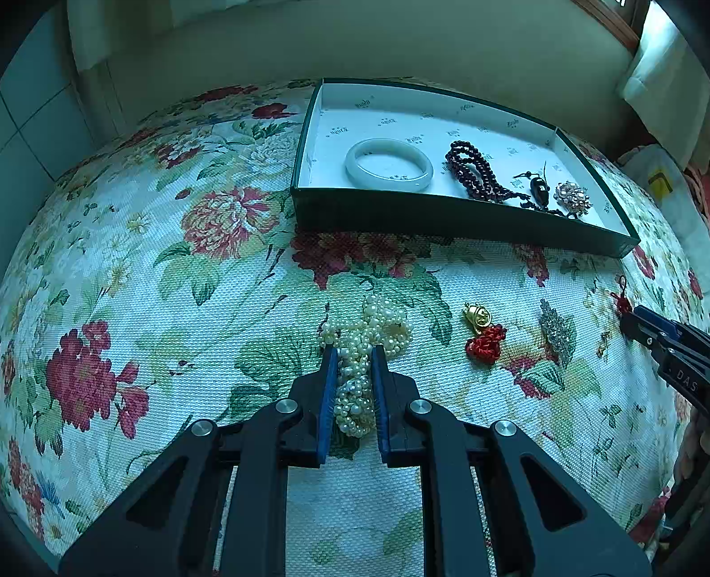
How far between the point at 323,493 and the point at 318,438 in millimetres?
59

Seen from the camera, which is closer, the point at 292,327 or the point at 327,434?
the point at 327,434

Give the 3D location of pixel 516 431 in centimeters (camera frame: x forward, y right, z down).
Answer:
(6.1, 4.6, 4.1)

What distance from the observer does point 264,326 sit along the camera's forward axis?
0.444ft

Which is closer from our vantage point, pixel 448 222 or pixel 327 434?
pixel 327 434

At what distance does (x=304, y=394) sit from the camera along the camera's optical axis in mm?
85

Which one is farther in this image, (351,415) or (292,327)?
(292,327)

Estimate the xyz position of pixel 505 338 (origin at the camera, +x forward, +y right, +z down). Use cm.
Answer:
(14.1, 8.7, 2.9)

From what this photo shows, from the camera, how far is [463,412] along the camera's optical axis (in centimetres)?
11.9

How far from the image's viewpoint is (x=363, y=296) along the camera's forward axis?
148mm

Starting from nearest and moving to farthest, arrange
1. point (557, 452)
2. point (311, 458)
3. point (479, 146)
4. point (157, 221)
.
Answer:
1. point (311, 458)
2. point (557, 452)
3. point (157, 221)
4. point (479, 146)

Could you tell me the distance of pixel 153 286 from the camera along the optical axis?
0.461ft

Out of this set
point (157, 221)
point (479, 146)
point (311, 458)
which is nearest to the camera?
point (311, 458)

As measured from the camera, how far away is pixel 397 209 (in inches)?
5.92

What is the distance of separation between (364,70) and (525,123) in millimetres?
314

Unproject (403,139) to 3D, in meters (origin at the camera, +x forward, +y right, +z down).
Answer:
(0.233, 0.046, -0.141)

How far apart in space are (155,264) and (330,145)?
171 millimetres

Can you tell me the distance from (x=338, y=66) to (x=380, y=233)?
43.6 centimetres

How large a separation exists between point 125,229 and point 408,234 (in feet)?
0.72

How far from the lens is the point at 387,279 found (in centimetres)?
15.5

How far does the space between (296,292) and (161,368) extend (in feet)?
0.29

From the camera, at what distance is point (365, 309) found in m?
0.14

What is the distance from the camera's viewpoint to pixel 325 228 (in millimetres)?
165
